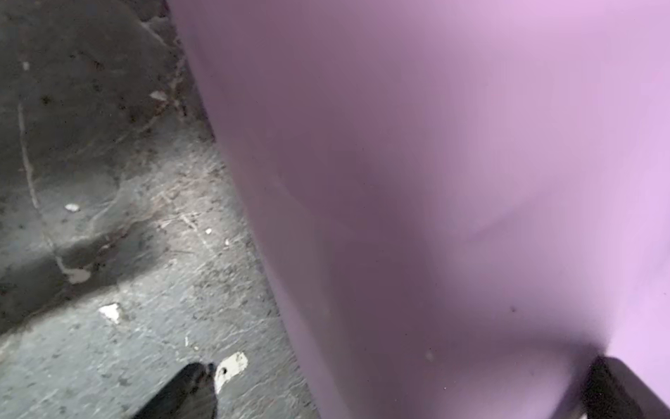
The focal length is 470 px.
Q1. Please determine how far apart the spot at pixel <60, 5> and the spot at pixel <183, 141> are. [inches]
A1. 1.3

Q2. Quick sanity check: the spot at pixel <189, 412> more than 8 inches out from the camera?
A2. no

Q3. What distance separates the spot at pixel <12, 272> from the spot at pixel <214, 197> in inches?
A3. 1.6

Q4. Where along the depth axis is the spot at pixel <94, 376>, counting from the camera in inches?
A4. 5.0

